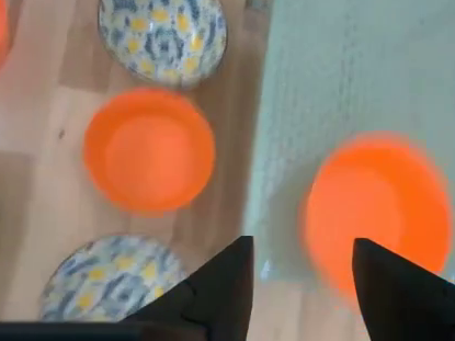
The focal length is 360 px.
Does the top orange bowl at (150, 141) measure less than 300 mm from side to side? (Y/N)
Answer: Y
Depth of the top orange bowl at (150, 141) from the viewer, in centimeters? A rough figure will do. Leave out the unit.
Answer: 37
